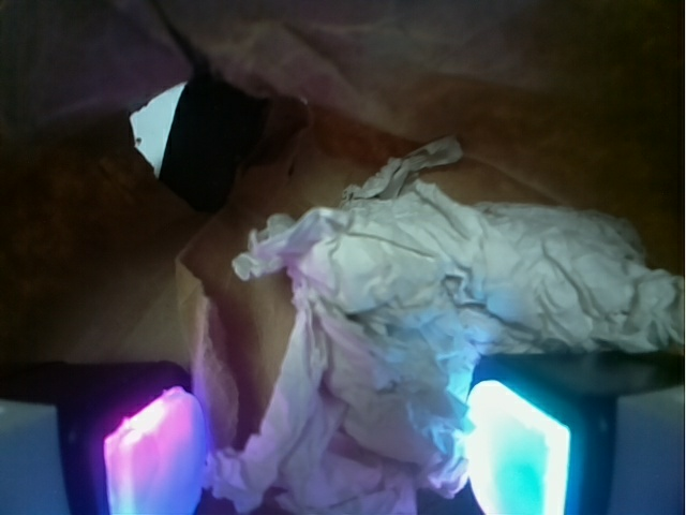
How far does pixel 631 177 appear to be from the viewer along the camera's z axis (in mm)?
61

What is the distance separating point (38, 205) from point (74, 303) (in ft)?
0.072

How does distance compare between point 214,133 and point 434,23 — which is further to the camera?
point 214,133

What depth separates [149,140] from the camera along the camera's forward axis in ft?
0.261

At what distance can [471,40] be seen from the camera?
4.3 cm

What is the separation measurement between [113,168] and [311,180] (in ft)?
0.149

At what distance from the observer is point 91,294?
0.249 ft

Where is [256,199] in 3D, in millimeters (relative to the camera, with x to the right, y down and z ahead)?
(-16, -15, 84)

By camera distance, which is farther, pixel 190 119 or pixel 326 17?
pixel 190 119

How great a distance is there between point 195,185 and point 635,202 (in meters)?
0.093

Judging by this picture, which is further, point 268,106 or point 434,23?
point 268,106

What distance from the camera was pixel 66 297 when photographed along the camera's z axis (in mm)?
74

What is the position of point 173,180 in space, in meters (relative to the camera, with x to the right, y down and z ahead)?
(-0.036, -0.019, 0.082)

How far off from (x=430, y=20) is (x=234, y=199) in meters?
0.058

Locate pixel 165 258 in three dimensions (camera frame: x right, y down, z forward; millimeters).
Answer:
(-38, -1, 82)

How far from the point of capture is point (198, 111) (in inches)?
2.94

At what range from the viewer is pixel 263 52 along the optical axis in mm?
45

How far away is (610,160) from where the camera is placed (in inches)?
2.37

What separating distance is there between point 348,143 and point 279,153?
0.056 feet

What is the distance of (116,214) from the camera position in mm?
80

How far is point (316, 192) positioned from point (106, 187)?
0.157 ft
